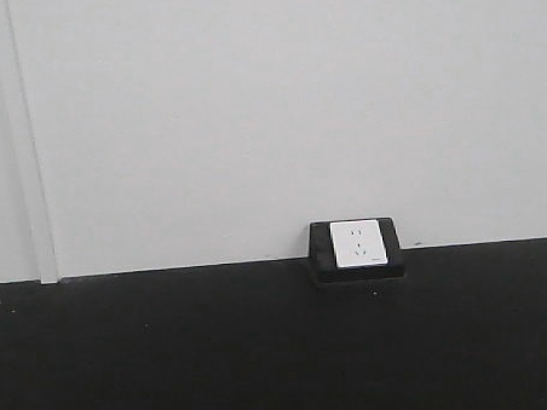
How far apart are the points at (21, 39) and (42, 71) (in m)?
0.05
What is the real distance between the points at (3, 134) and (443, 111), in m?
0.69
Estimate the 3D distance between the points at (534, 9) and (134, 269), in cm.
77.4
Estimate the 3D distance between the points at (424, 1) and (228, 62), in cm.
31.3
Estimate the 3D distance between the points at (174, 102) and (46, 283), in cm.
37.5
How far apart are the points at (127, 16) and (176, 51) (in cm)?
8.1
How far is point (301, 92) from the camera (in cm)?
92.9
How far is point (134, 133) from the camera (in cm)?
91.3
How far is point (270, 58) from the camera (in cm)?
89.9
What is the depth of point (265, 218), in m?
1.02
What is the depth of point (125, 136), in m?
0.91
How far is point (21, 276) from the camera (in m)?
0.99
